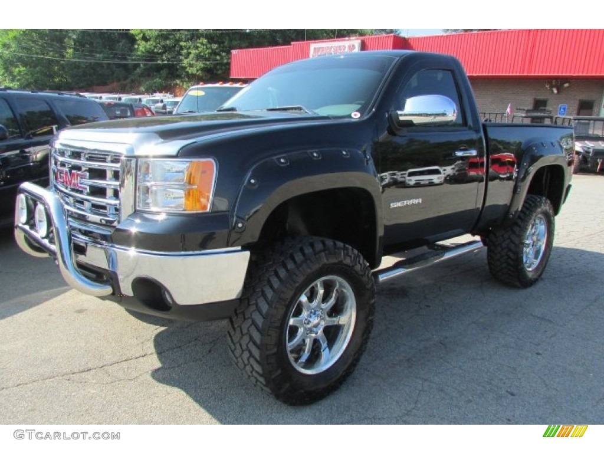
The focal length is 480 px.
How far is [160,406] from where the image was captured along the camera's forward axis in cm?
267

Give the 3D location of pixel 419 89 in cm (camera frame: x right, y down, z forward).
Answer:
(87, -102, 357)

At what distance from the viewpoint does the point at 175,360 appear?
320 cm

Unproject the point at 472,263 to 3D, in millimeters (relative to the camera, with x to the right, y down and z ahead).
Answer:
(1979, 436, 5605)

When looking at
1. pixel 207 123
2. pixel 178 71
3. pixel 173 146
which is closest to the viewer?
pixel 173 146

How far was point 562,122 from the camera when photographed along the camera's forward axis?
15492 mm

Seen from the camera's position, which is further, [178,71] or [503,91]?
[178,71]

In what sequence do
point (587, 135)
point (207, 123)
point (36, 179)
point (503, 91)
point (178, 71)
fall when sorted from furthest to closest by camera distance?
point (178, 71)
point (503, 91)
point (587, 135)
point (36, 179)
point (207, 123)

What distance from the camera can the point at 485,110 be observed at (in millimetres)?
25750

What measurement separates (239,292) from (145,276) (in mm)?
446

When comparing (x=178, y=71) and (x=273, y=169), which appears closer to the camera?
(x=273, y=169)

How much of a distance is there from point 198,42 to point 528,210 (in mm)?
42793

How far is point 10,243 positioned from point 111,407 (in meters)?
4.14

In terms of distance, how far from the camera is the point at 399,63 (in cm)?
338

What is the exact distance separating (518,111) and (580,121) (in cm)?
646

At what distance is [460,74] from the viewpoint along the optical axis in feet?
12.9

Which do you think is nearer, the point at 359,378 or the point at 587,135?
the point at 359,378

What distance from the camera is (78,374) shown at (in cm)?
297

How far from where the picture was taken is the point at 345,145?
111 inches

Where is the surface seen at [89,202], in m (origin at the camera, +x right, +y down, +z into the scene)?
(-1.13, -0.13, 2.58)

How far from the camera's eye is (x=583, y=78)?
873 inches

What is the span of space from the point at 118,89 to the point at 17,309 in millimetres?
60773

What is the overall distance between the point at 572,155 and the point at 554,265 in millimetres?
1294
